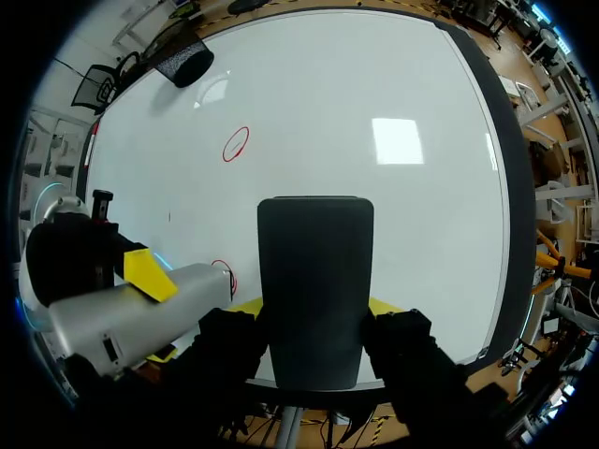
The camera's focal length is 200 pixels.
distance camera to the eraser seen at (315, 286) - 0.083 meters
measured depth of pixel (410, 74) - 0.173 meters
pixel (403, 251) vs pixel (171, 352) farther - pixel (403, 251)
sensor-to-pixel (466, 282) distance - 0.173 meters
